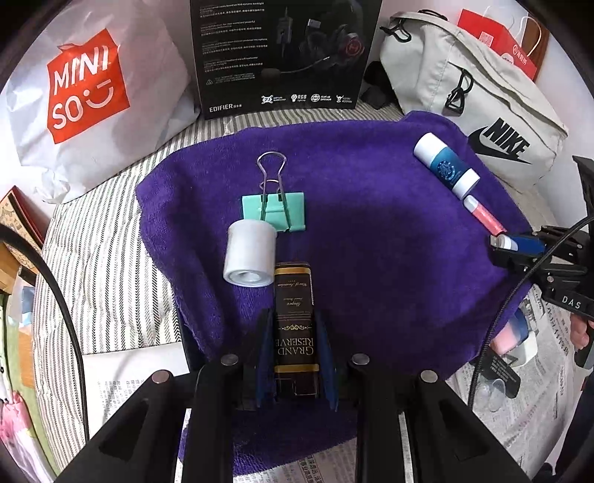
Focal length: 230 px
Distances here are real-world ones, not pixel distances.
dist the spot at pixel <251, 311> to the spot at pixel <395, 112> - 0.364m
dist the spot at pixel <432, 352> to the spot at pixel <348, 375> - 0.094m
dist the spot at pixel <186, 285> to the spot at pixel <274, 133> - 0.135m
the spot at pixel <274, 133> vs the spot at pixel <186, 285> closest - the spot at pixel <186, 285>
the spot at pixel <348, 375> camera distance - 0.070m
the spot at pixel <218, 96> camera range - 0.207m
distant one of the spot at pixel <251, 311>, the spot at pixel <395, 112> - the spot at pixel <395, 112>
sensor-to-spot at pixel <432, 352> distance - 0.123m
